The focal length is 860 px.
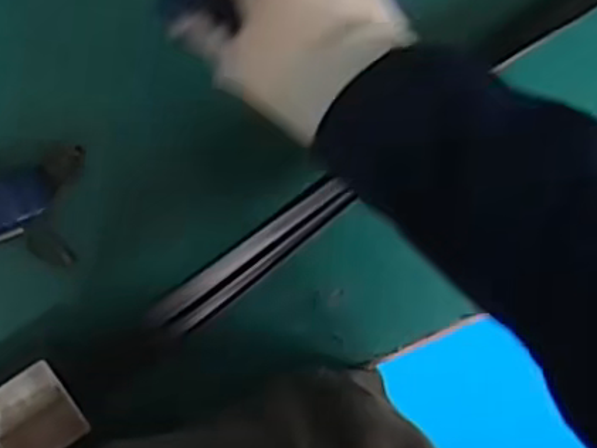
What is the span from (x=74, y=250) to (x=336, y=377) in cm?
17.7

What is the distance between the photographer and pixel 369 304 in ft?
1.89

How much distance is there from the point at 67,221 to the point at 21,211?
0.180 ft

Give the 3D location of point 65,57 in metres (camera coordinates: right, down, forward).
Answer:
(-0.142, -0.100, 0.516)

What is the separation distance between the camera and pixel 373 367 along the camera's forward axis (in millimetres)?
586

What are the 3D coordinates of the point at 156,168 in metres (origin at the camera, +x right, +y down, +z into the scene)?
(-0.089, -0.033, 0.528)

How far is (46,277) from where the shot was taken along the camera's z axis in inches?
20.22

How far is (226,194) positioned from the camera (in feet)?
1.73

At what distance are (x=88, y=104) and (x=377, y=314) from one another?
22.8cm

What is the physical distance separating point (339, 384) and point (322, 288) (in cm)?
7.5

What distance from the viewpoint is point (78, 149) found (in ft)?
1.69

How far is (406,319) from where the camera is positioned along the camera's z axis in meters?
0.58

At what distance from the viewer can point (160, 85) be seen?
52.6 cm

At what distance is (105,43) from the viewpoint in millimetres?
521

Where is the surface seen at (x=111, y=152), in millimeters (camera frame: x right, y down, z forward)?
(-117, -43, 526)

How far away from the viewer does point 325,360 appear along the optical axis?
0.56m
